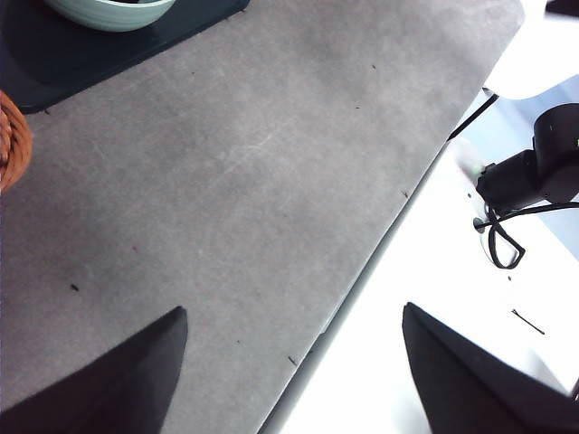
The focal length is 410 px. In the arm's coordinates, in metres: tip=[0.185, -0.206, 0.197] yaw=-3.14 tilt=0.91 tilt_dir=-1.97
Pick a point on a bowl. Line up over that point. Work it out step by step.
Bowl: at (107, 15)
Going straight down, the gripper lands at: (176, 372)
Offset right in the image: about -0.086 m
Offset up in the image: about 0.218 m
Image right, in the arm's axes = (cos(yaw), sin(yaw)) = (cos(-3.14), sin(-3.14)) = (-1.000, -0.002)
Image up, in the arm's axes = (-sin(yaw), cos(yaw)) = (0.002, -1.000)
Move = offset right * image right + offset up * image up = -0.086 * (-1.000, -0.002) + 0.218 * (0.002, -1.000) = (0.086, -0.218) m
Target = tip + move = (0.185, -0.206) + (0.086, -0.218) = (0.271, -0.424) m
Length of the move = sqrt(0.086^2 + (-0.218)^2) = 0.234 m
Lined up before moving (within 0.02 m)? 0.234 >= 0.02, so no
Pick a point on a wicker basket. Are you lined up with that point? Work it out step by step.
Wicker basket: at (14, 131)
Going straight down, the gripper lands at: (176, 372)
Offset right in the image: about -0.109 m
Offset up in the image: about 0.103 m
Image right, in the arm's axes = (cos(yaw), sin(yaw)) = (cos(-3.14), sin(-3.14)) = (-1.000, -0.002)
Image up, in the arm's axes = (-sin(yaw), cos(yaw)) = (0.002, -1.000)
Move = offset right * image right + offset up * image up = -0.109 * (-1.000, -0.002) + 0.103 * (0.002, -1.000) = (0.109, -0.103) m
Target = tip + move = (0.185, -0.206) + (0.109, -0.103) = (0.294, -0.309) m
Length of the move = sqrt(0.109^2 + (-0.103)^2) = 0.150 m
Lined up (within 0.02 m)? 0.150 >= 0.02, so no
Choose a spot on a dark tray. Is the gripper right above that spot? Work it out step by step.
Dark tray: at (52, 58)
Going straight down, the gripper lands at: (176, 372)
Offset right in the image: about -0.116 m
Offset up in the image: about 0.202 m
Image right, in the arm's axes = (cos(yaw), sin(yaw)) = (cos(-3.14), sin(-3.14)) = (-1.000, -0.002)
Image up, in the arm's axes = (-sin(yaw), cos(yaw)) = (0.002, -1.000)
Move = offset right * image right + offset up * image up = -0.116 * (-1.000, -0.002) + 0.202 * (0.002, -1.000) = (0.116, -0.202) m
Target = tip + move = (0.185, -0.206) + (0.116, -0.202) = (0.301, -0.408) m
Length of the move = sqrt(0.116^2 + (-0.202)^2) = 0.233 m
Lined up (within 0.02 m)? 0.233 >= 0.02, so no
